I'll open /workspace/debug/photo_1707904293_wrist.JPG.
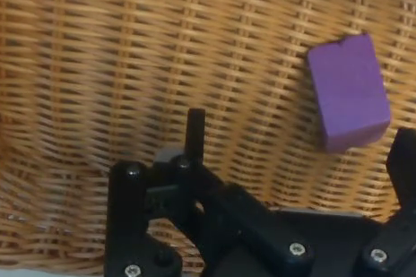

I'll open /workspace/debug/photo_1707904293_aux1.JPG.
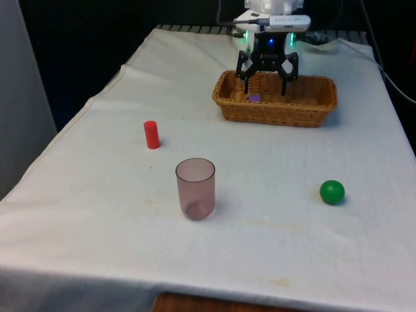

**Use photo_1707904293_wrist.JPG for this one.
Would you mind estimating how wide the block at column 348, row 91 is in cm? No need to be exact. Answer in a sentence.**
The physical width of the block at column 348, row 91 comes out to 3 centimetres.

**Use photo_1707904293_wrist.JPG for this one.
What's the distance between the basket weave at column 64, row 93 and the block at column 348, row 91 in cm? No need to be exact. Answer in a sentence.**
Going straight from the basket weave at column 64, row 93 to the block at column 348, row 91 covers 13 centimetres.

